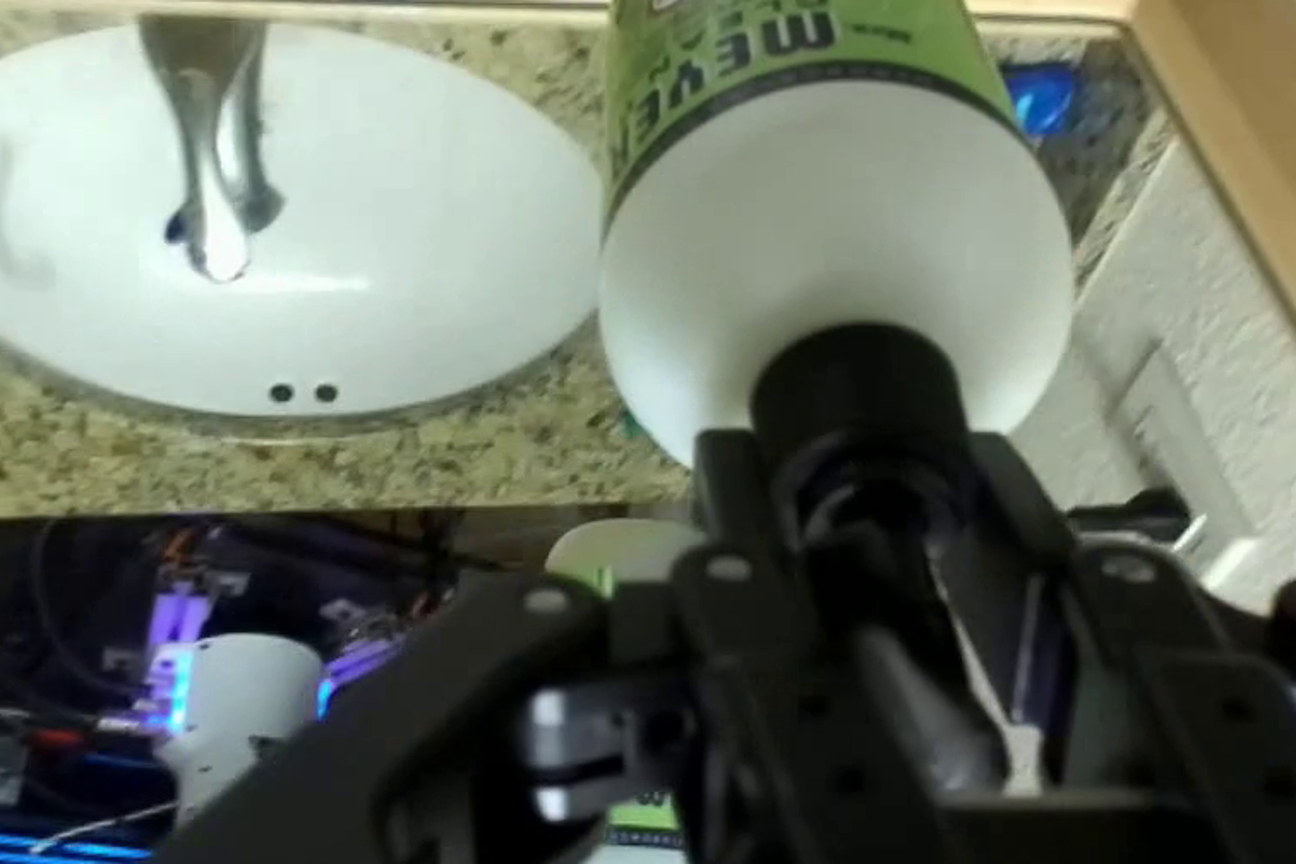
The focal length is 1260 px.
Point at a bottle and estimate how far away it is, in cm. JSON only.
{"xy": [834, 198], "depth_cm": 16.9}
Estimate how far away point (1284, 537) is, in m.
0.523
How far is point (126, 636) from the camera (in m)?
1.396
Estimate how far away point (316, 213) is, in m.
0.717
